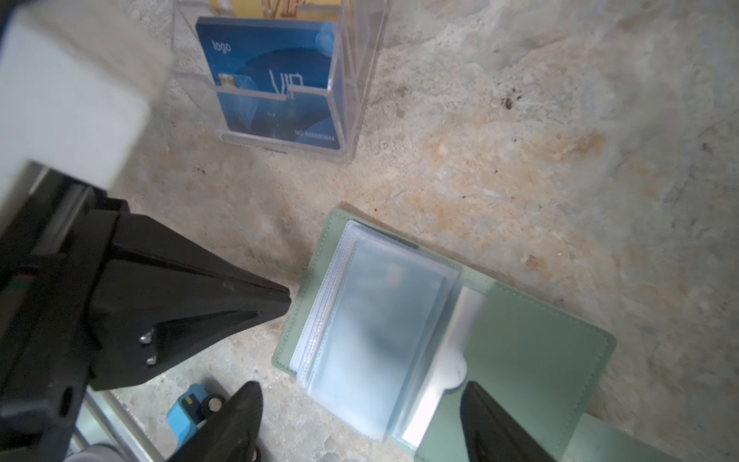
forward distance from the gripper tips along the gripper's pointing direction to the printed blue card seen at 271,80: 11.0 cm
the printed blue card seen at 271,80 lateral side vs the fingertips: left
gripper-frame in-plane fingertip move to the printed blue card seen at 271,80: 4.6 cm to the left, 10.1 cm up
